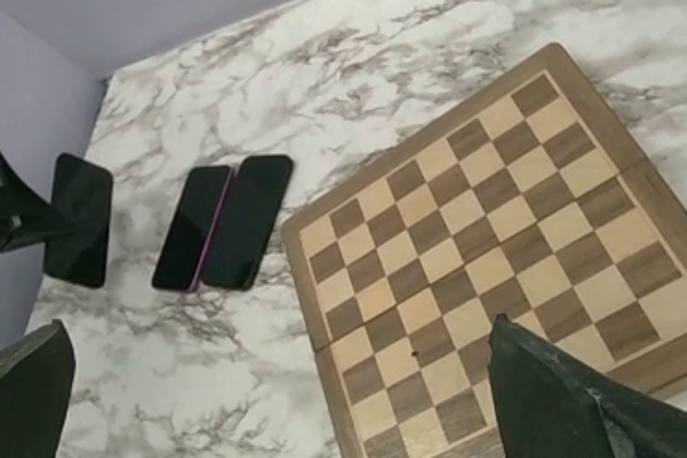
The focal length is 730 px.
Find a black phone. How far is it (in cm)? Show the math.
Position in the image: (84, 186)
Edges: (72, 283), (87, 161)
Size in pixels = √((87 − 72)² + (283 − 161)²) = 123 px
Physical size ≈ 13.8 cm
Depth = focal length × physical size ÷ size in pixels = 730 × 13.8 ÷ 123 = 81.9 cm
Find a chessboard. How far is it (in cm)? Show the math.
Position in the image: (523, 208)
Edges: (318, 358), (671, 190)
Size in pixels = √((671 − 318)² + (358 − 190)²) = 391 px
Physical size ≈ 28.6 cm
Depth = focal length × physical size ÷ size in pixels = 730 × 28.6 ÷ 391 = 53.4 cm
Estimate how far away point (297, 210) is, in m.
0.712
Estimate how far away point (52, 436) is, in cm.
13.9
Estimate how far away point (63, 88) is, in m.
1.051
